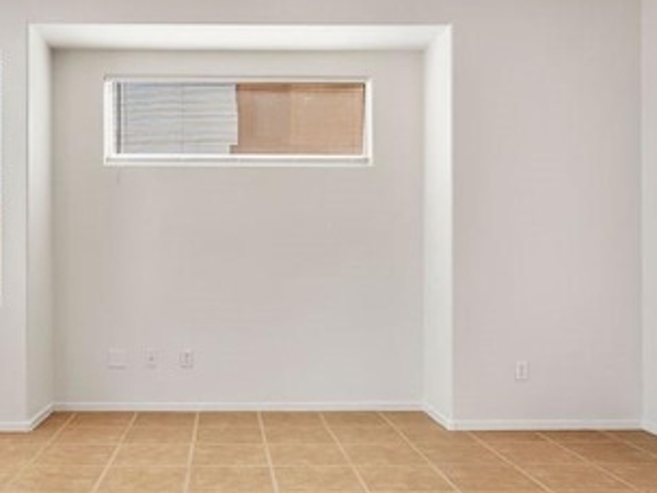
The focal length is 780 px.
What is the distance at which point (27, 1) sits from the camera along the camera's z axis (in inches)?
189

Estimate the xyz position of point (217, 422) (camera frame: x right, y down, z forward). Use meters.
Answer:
(-0.74, 1.17, 5.09)

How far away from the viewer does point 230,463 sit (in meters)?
4.09

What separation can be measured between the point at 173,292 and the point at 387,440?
1820 mm

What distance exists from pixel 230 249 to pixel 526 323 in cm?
205

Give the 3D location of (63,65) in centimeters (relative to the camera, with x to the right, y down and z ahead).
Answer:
(-189, -129, 543)

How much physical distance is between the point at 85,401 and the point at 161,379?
0.56 m

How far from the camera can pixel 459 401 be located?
5.09 m

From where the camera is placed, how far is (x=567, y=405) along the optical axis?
5.22 metres

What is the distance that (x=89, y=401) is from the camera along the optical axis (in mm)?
5370

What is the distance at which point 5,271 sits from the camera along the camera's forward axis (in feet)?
15.5

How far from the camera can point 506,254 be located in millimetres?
5181

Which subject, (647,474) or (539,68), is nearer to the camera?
(647,474)

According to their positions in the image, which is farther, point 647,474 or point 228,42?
point 228,42

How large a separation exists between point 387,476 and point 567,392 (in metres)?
1.79

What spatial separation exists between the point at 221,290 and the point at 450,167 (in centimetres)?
178

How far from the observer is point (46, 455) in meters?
4.16

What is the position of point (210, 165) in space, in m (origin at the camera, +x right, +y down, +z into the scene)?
(-0.85, -0.58, 5.54)

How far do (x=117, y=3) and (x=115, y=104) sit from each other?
851 millimetres

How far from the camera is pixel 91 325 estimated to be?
539 centimetres

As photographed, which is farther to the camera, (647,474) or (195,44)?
(195,44)
